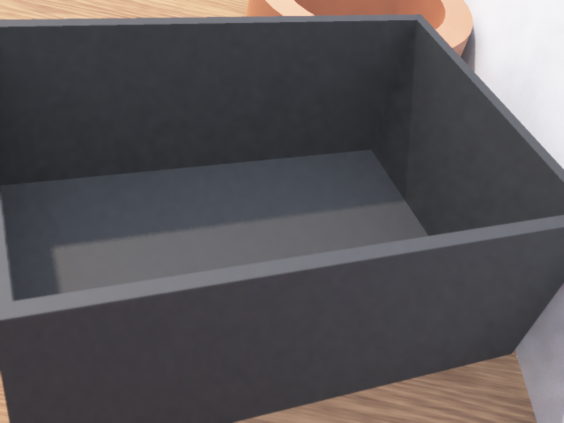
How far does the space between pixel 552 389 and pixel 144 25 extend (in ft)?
0.56

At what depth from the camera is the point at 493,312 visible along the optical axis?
20.6 cm

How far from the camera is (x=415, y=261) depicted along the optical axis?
0.17 m

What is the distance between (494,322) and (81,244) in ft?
0.45

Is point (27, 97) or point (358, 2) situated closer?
point (27, 97)

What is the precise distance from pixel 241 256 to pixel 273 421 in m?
0.06

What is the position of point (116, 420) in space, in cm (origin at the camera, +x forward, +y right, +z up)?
(17.3, -4.2, -5.3)

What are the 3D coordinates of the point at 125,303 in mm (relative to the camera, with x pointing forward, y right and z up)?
(141, -32, -19)

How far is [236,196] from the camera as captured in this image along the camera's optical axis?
262 mm

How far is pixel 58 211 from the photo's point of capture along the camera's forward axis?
239 mm

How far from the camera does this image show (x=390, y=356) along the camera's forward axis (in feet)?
0.67

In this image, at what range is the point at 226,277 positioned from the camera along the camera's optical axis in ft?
0.49

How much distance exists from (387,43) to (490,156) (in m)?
0.06

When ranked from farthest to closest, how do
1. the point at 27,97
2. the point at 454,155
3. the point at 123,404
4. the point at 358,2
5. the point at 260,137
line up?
the point at 358,2, the point at 260,137, the point at 454,155, the point at 27,97, the point at 123,404

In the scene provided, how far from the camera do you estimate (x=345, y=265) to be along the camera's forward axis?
0.524ft

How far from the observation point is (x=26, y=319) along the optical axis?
0.13m

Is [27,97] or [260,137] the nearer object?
[27,97]

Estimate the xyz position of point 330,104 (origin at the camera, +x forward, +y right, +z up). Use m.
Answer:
(0.271, 0.019, 0.043)

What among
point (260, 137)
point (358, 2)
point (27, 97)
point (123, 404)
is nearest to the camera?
point (123, 404)

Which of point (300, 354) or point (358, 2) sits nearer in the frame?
point (300, 354)

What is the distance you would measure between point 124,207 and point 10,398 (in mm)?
105

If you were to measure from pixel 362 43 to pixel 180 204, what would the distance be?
0.297 ft

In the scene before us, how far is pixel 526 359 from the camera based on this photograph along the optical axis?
0.23 metres
